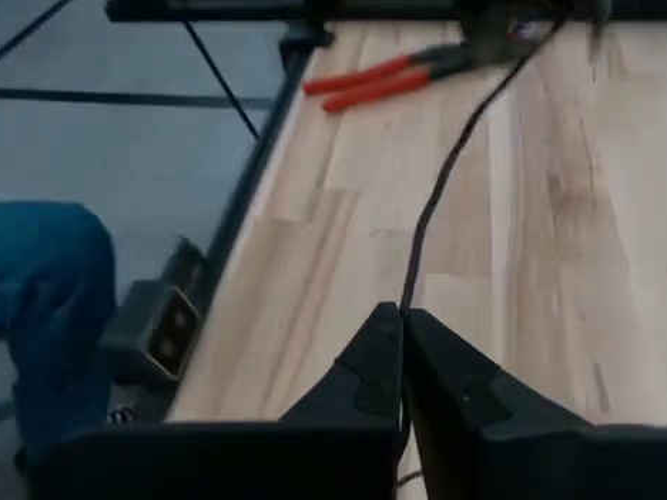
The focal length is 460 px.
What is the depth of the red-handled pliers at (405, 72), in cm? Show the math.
True size ≈ 13.7 cm
Edge pixels: (338, 92), (471, 54)
Size in the image = √((471 - 338)² + (92 - 54)²) = 138 px
Distance = focal length × true size / size in the image = 460 × 13.7 / 138 = 45.7 cm
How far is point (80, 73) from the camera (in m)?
1.98
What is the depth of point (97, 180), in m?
1.55
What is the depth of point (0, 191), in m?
1.55
